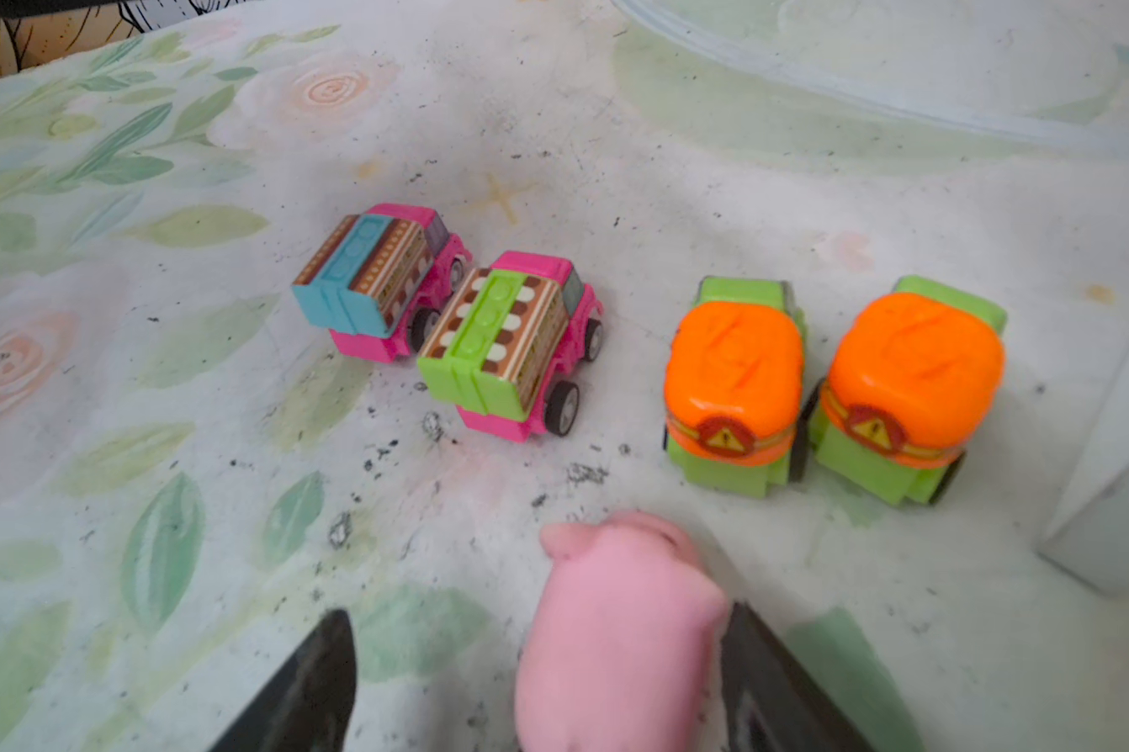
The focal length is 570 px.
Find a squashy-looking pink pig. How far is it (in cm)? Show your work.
Location: (633, 608)
Edges: (528, 641), (707, 671)
Size in pixels = √((707 - 528)² + (671 - 641)²) = 181 px
Physical size ≈ 3.0 cm
Distance from the camera = focal length · physical size / size in pixels = 570 · 3.0 / 181 = 9.4 cm
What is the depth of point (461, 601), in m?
0.121
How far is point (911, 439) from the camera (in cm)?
10.0
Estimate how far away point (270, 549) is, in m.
0.135
